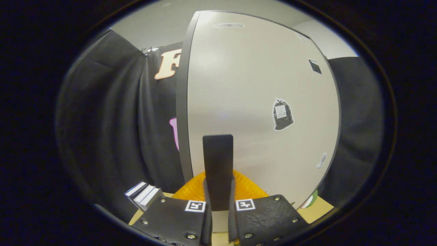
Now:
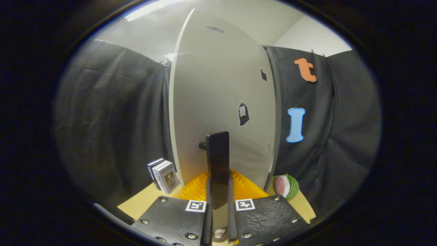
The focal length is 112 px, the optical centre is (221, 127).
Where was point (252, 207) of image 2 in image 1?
on the gripper
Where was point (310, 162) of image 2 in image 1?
hidden
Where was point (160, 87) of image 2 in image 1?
[137, 80]
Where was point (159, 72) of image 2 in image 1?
[138, 61]
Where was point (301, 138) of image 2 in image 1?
hidden
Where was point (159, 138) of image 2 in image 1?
[134, 145]
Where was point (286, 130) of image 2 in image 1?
hidden
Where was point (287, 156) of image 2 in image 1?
hidden
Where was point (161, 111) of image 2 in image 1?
[135, 110]
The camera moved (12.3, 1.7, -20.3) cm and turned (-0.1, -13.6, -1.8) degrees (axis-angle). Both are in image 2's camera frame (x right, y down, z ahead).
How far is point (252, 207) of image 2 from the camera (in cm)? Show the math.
Same point in image 1: it moves with the camera, so can't triangulate
Depth by eye ≈ 5.8 cm
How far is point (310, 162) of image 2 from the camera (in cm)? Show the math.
Same point in image 1: hidden, so can't triangulate
Depth by eye ≈ 74.3 cm
